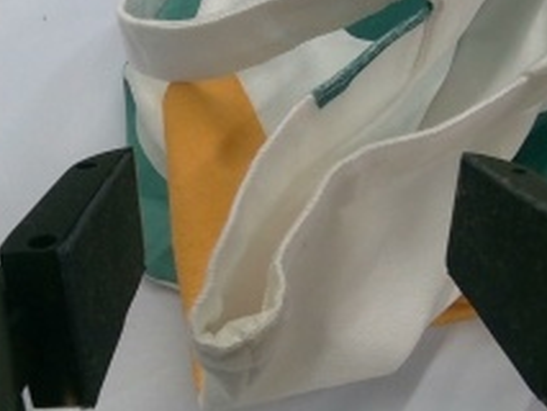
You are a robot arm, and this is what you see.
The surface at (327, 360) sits 0.18 metres from the camera.
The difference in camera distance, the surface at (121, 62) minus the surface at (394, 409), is 0.09 metres.
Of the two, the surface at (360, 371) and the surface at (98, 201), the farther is the surface at (360, 371).
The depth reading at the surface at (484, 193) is 0.10 metres.
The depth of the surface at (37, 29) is 0.30 metres.
